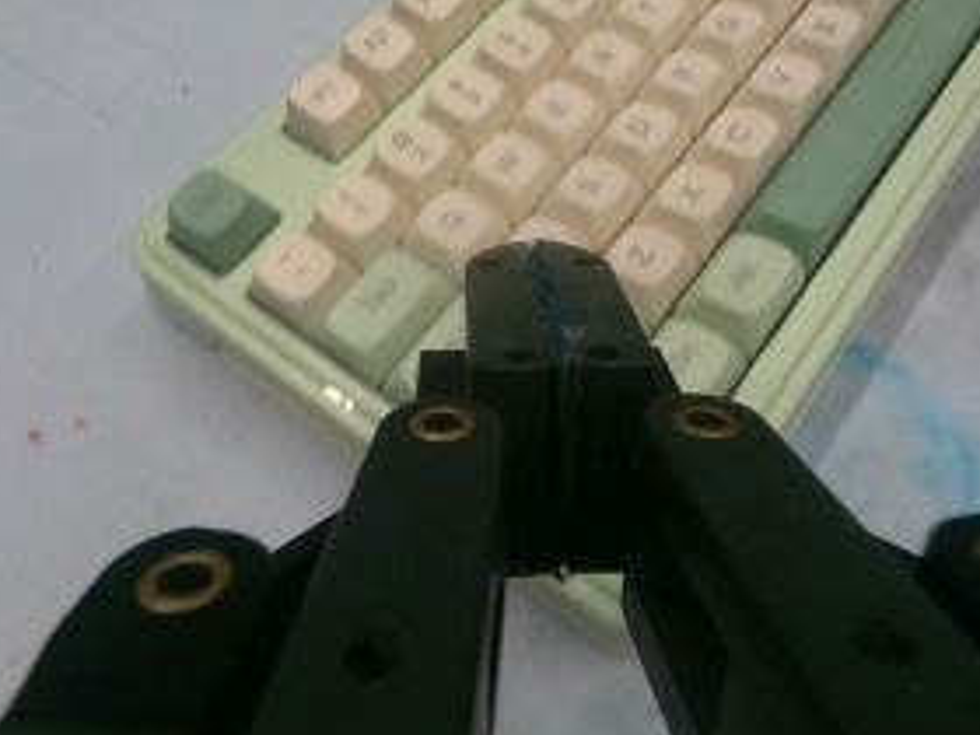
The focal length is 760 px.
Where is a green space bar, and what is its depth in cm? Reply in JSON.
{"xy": [806, 204], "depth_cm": 15.3}
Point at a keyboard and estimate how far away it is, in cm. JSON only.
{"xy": [698, 106], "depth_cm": 16.9}
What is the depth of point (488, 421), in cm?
7.9
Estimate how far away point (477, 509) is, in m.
0.066
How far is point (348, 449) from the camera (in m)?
0.171
